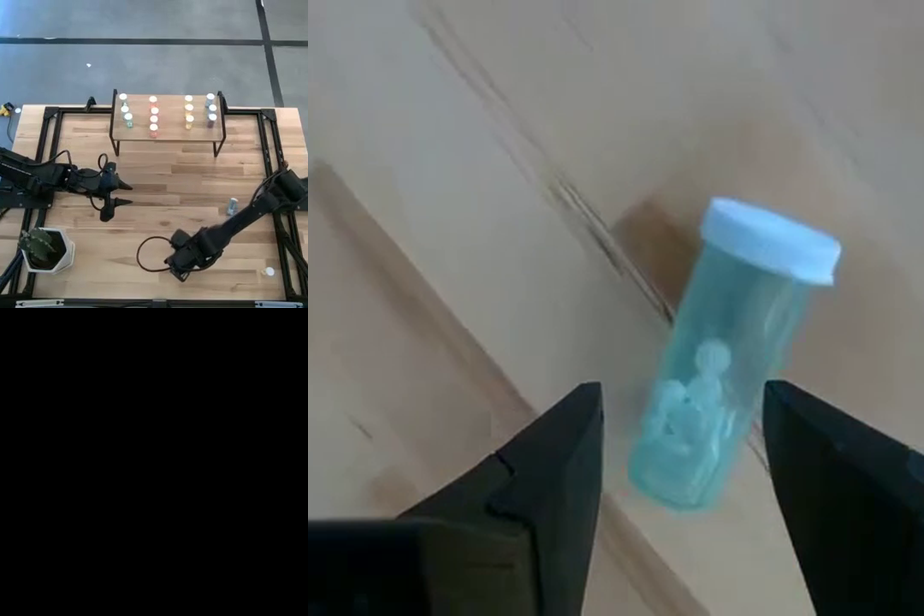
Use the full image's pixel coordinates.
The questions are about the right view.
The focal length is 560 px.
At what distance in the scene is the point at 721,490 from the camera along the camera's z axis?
0.428 feet

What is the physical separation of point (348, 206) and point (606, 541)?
105 mm

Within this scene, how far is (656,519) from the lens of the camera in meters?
0.138

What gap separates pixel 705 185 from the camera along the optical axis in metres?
0.115

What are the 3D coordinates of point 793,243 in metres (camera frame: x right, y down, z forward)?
(0.033, -0.012, 0.101)

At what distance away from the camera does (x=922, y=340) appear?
11.4cm

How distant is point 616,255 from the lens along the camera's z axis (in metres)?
0.123

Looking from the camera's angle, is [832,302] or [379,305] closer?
[832,302]

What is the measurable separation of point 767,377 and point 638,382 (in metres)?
0.029

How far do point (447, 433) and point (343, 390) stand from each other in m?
0.030

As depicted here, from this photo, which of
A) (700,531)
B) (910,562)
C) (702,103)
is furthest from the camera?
(700,531)

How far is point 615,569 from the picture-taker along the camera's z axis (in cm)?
14.4

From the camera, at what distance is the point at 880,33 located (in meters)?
0.102

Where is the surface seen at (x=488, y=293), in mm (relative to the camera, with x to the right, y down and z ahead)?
(-30, -3, 131)

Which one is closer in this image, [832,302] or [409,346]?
[832,302]

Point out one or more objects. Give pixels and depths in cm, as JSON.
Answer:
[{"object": "white cap", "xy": [772, 240], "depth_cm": 10.1}]

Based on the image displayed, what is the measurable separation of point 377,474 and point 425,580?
0.425 ft

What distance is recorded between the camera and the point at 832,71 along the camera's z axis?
0.345 feet
